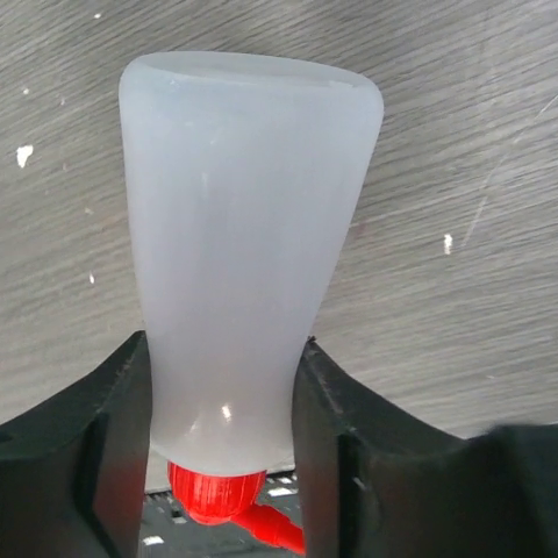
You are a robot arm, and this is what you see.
Question: fingertips to the squeeze bottle under 10cm? Return a boolean.
Answer: true

